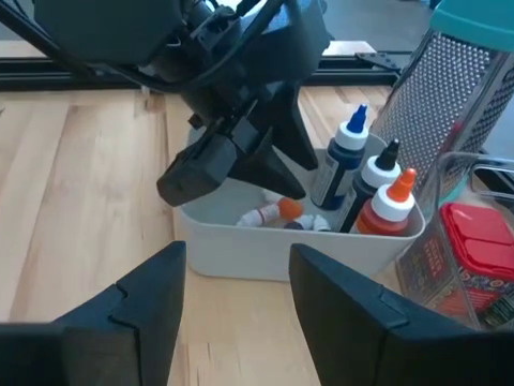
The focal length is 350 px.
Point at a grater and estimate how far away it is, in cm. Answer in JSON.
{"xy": [468, 68], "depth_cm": 29.5}
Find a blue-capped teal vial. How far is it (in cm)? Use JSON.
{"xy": [339, 162], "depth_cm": 33.2}
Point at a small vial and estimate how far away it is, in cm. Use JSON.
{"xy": [287, 209], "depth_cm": 35.9}
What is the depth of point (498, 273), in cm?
23.7
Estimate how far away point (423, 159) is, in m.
0.353
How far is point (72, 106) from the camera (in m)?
0.500
